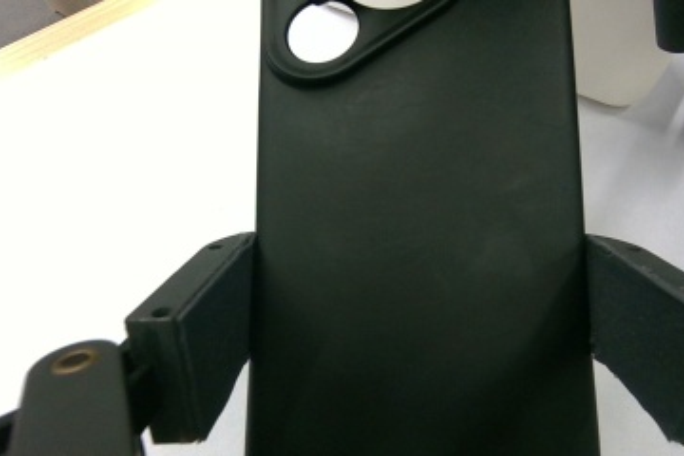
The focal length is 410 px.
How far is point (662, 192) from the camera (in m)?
0.225
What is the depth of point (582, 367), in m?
0.087
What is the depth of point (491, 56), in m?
0.089
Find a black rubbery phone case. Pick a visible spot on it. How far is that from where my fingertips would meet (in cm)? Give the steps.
Where the fingertips would meet: pixel (419, 255), depth ≈ 11.4 cm
Black rubbery phone case: pixel (420, 350), depth ≈ 8.7 cm
Ahead = object depth - fingertip depth = 8.7 - 11.4 = -2.7 cm
Right of the fingertips ≈ -0.2 cm
Down from the fingertips ≈ 1.8 cm
Total distance = sqrt(ahead^2 + right^2 + down^2) = sqrt((-2.7)^2 + (-0.2)^2 + 1.8^2) = 3.3 cm
